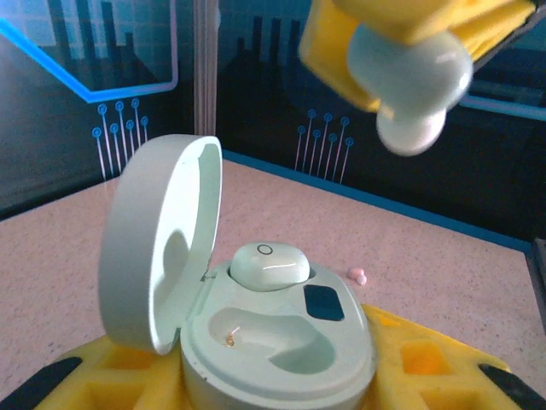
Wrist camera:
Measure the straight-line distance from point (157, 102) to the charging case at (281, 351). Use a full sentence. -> Between point (157, 102) and the charging case at (281, 351), the distance is 0.727 meters.
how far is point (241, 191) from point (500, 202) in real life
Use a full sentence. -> Point (241, 191) lies at a distance from point (500, 202) of about 0.470 meters.
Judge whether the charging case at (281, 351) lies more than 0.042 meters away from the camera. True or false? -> true
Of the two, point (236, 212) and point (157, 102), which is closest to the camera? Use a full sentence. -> Measured from the camera, the closer of point (236, 212) and point (157, 102) is point (236, 212).
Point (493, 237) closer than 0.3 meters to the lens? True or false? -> false
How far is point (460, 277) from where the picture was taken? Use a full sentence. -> The distance from the camera to point (460, 277) comes out to 0.468 meters.
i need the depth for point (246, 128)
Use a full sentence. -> The depth of point (246, 128) is 0.797 meters.
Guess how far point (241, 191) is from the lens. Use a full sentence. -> Measured from the camera, point (241, 191) is 0.634 meters away.
